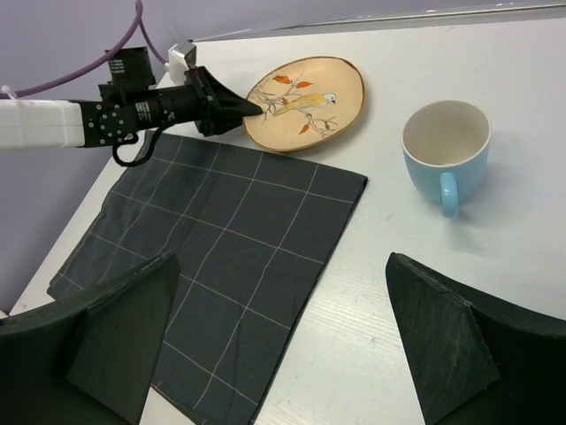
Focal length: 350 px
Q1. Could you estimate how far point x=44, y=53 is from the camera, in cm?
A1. 64.2 cm.

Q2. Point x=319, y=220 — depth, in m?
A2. 0.461 m.

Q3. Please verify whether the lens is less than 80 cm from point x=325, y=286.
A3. Yes.

